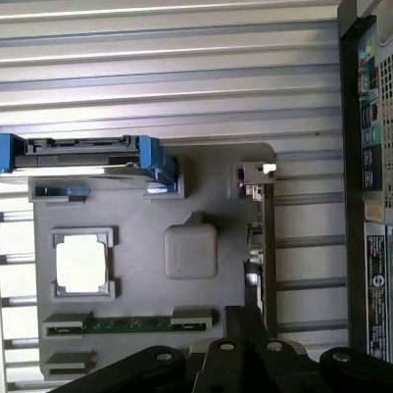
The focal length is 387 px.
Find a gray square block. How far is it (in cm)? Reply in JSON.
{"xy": [190, 251], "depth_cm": 20.9}
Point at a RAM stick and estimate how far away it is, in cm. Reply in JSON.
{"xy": [130, 322], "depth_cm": 33.9}
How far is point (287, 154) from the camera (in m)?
0.355
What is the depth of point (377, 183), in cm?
30.7
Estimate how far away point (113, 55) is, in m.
0.355
